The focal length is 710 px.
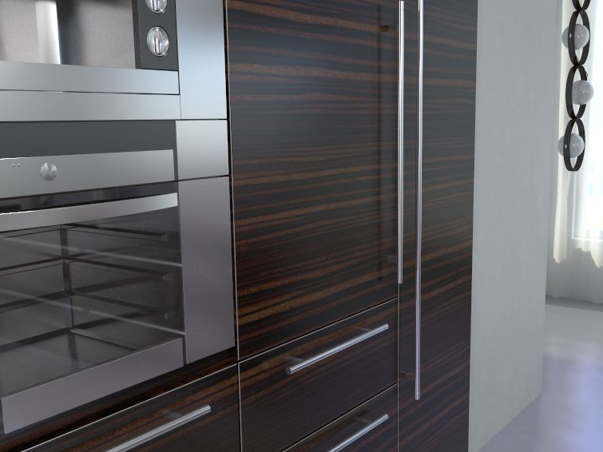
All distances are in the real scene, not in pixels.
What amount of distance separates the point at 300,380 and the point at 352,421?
34cm

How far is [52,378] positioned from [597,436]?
283cm

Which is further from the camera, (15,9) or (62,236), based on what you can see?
(15,9)

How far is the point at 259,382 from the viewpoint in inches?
71.3

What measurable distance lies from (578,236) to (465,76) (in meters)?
3.57

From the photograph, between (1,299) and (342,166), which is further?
(342,166)

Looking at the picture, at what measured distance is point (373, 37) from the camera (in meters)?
2.13

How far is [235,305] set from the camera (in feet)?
5.64

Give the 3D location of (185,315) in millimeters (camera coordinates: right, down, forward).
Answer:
(-260, 202, 1581)

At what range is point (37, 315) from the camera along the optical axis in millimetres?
1281

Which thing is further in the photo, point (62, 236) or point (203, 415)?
point (203, 415)

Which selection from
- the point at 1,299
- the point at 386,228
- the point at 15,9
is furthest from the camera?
the point at 386,228

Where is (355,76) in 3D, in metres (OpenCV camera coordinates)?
(0.16, -0.43, 2.07)

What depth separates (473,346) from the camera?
307 centimetres

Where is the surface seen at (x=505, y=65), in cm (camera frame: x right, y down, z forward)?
(88, -69, 312)

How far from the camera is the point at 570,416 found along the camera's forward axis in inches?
140

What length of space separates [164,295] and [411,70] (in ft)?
4.03

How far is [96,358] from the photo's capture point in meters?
1.39

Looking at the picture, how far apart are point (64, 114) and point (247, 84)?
1.71ft

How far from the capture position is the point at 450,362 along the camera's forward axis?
9.01 feet

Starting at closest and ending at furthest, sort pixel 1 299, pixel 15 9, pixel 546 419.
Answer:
1. pixel 1 299
2. pixel 15 9
3. pixel 546 419

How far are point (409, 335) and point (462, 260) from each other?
0.47 metres

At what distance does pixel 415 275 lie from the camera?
93.5 inches
